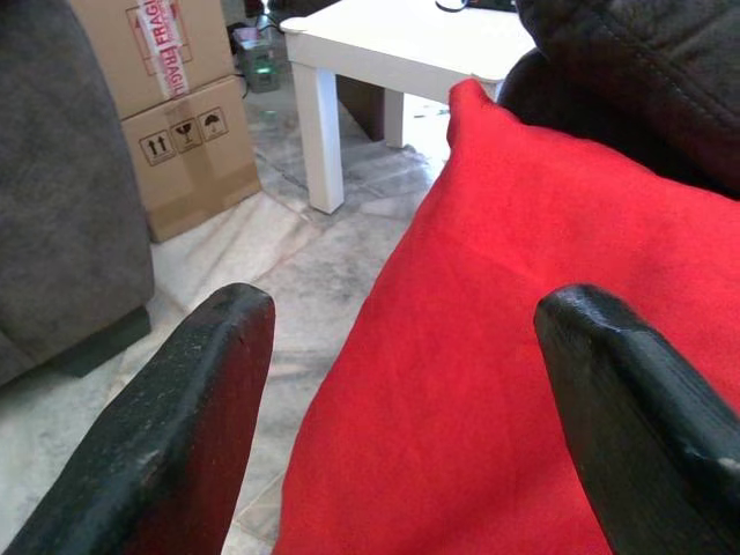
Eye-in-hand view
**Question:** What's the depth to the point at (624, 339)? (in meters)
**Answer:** Roughly 0.073m.

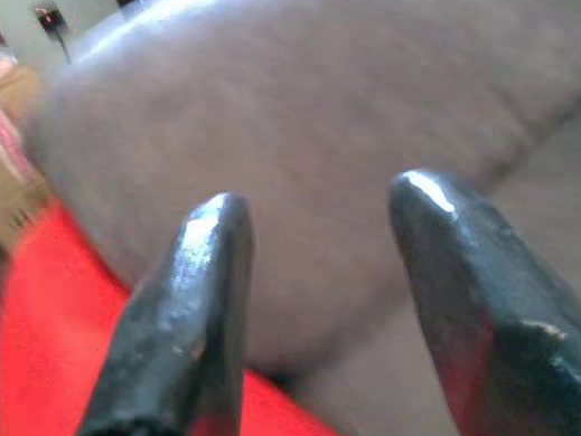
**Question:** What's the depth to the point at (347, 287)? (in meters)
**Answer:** Roughly 0.257m.

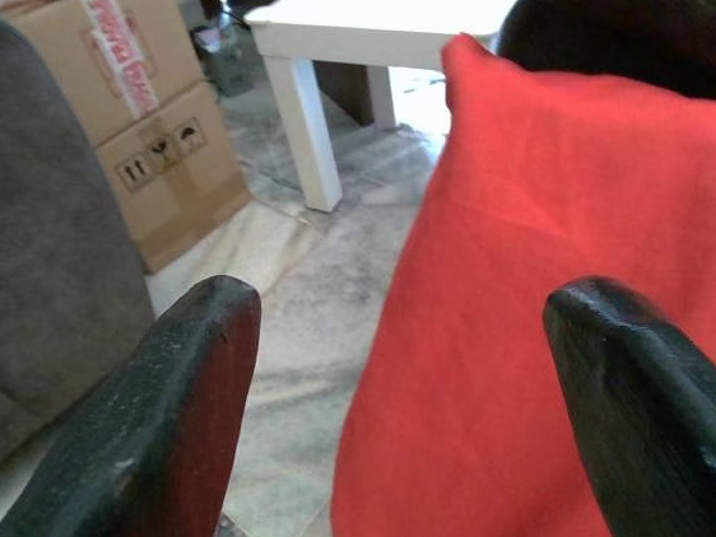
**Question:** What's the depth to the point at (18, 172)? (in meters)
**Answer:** Roughly 0.493m.

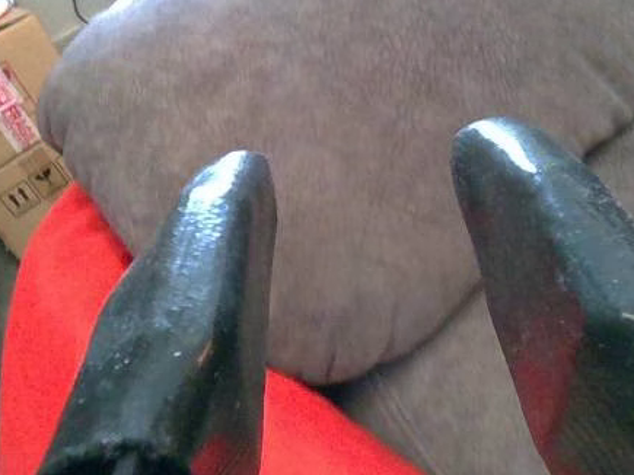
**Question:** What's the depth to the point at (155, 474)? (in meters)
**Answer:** Roughly 0.062m.

